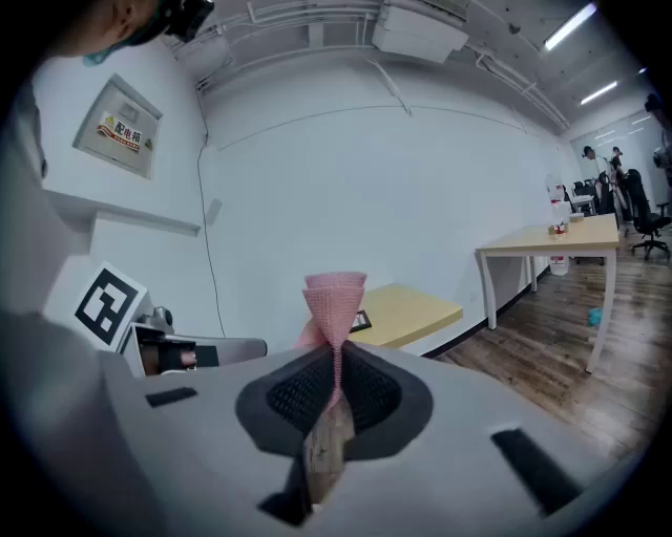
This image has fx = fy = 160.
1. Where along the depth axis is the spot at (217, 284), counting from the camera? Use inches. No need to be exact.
Around 39 in.
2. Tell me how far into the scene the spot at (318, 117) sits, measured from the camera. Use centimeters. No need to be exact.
Maybe 99 cm.
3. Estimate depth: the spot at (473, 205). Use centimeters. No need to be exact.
I'd say 100 cm.
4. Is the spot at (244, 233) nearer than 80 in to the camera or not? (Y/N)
Y
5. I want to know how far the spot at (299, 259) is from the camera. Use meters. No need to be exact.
It's roughly 1.00 m from the lens.
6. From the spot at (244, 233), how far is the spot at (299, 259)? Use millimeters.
Roughly 443 mm in a straight line.
